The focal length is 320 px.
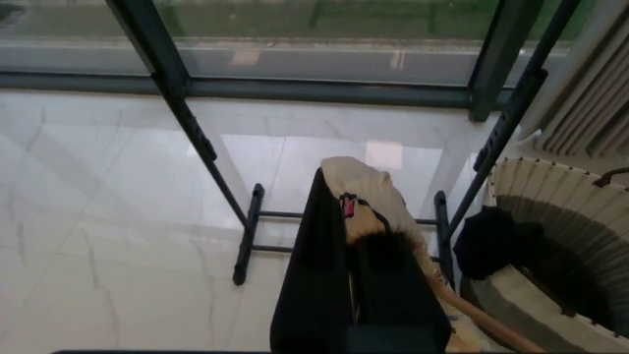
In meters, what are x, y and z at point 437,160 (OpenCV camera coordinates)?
(0.526, -0.082, 1.336)

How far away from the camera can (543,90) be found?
119.9cm

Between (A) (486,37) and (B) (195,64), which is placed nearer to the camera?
(A) (486,37)

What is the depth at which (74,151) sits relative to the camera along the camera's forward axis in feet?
4.95

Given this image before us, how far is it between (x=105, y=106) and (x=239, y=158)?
0.84 meters

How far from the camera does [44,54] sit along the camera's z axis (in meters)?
1.65

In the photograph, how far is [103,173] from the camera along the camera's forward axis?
142.9 centimetres

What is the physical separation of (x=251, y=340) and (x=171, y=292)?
33.5 cm

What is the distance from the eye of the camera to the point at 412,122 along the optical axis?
1449 millimetres

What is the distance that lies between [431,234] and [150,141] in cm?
130.2

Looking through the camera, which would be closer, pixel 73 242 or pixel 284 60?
pixel 73 242

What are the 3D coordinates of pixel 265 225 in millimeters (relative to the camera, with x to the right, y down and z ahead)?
(-177, 176, 1245)

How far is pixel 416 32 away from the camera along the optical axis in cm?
128.0

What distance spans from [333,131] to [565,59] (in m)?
0.88

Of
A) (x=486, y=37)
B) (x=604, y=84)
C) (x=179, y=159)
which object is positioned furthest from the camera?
(x=179, y=159)

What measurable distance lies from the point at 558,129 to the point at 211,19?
1.48m

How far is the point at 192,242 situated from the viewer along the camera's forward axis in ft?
4.01

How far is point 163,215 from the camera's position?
1.29 m

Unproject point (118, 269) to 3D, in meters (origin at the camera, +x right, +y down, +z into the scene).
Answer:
(-0.712, 0.330, 1.177)

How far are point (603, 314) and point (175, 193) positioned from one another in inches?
58.10

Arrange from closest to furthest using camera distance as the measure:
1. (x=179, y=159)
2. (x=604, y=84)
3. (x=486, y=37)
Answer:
1. (x=604, y=84)
2. (x=486, y=37)
3. (x=179, y=159)

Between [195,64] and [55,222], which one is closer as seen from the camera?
[55,222]

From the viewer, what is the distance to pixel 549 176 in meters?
0.80
